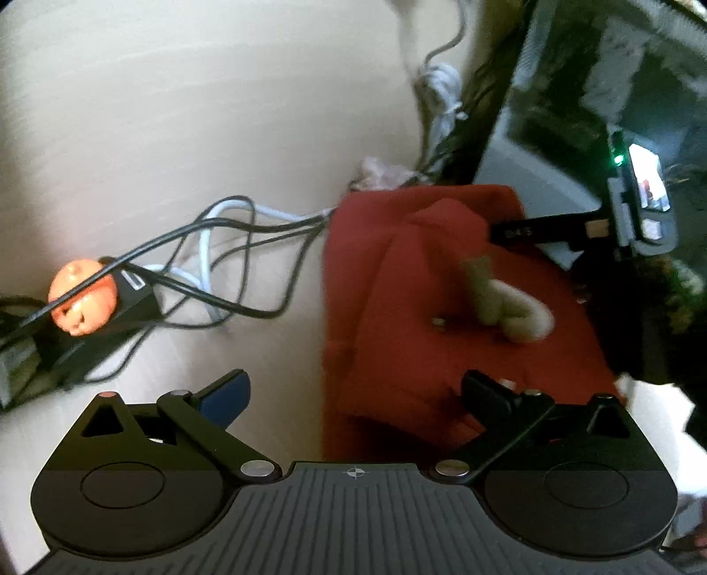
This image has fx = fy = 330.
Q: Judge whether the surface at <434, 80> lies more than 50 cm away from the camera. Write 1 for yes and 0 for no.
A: 0
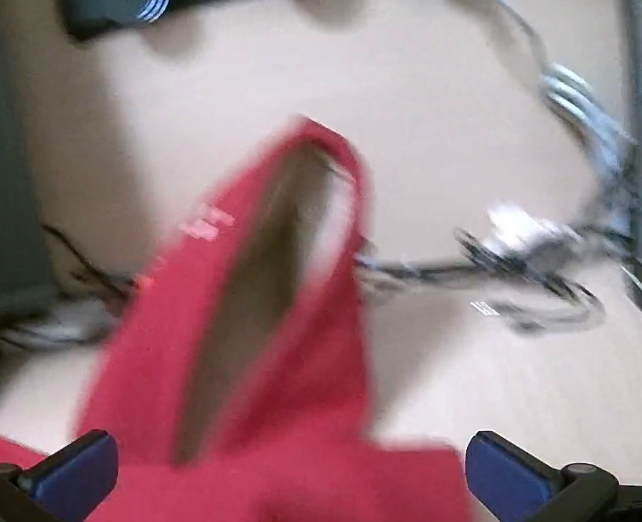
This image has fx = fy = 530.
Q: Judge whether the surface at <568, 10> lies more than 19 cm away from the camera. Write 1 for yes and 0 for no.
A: 1
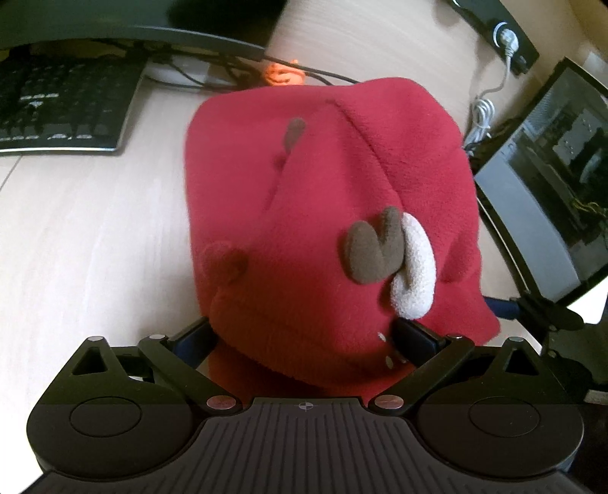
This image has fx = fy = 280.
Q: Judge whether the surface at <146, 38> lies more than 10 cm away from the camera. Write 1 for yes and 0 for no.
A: 1
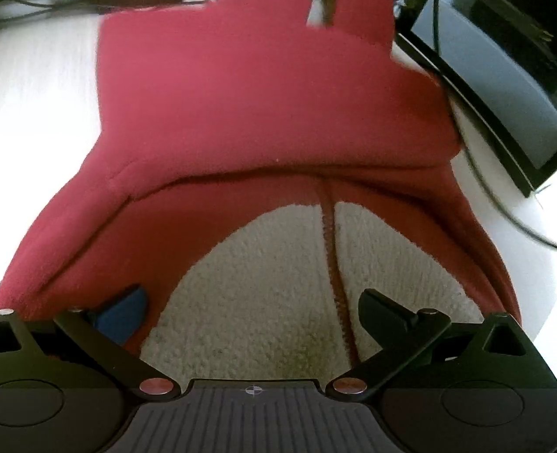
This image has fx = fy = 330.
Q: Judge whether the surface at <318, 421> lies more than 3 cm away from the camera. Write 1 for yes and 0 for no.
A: 1
